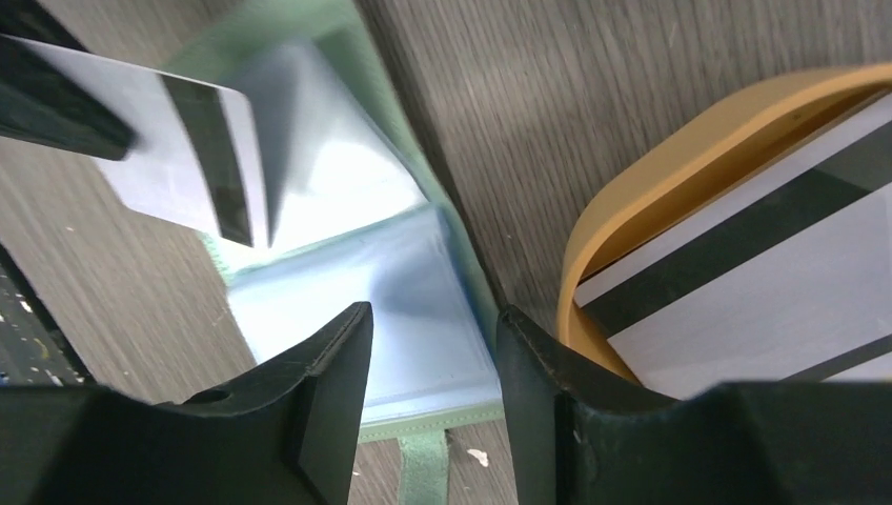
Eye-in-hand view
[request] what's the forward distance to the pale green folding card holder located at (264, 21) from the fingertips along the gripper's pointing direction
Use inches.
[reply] 2.6 inches
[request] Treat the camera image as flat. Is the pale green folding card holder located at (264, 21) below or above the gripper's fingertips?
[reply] above
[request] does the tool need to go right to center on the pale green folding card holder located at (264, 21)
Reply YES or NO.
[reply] NO
